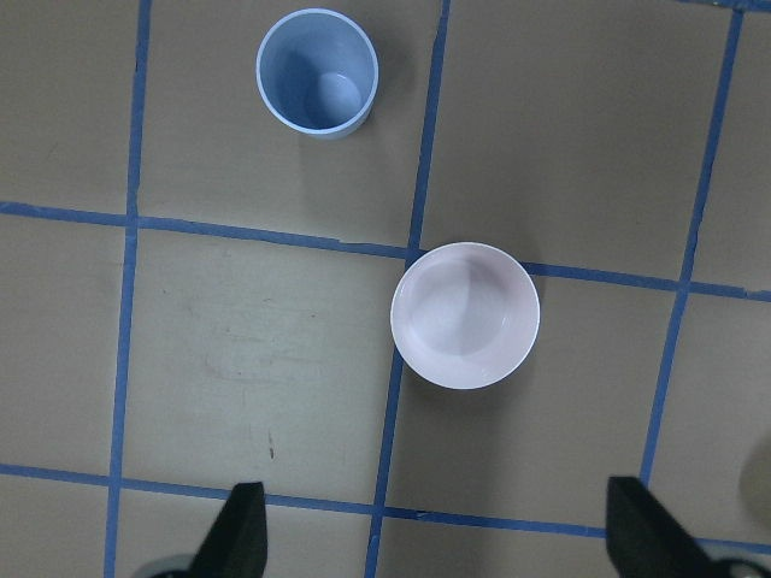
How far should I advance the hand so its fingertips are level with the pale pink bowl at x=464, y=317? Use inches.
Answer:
12.9in
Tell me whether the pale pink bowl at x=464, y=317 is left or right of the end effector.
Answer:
right
